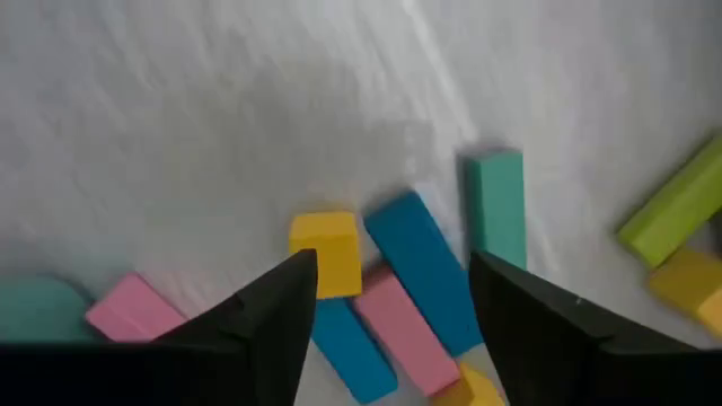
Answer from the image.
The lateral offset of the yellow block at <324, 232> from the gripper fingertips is 0.027 metres to the left.
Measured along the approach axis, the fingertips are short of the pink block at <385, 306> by 0.063 metres.
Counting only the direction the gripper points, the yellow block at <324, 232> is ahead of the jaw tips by 0.051 metres.
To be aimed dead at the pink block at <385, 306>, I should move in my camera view down.
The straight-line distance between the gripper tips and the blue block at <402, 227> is 0.072 metres.
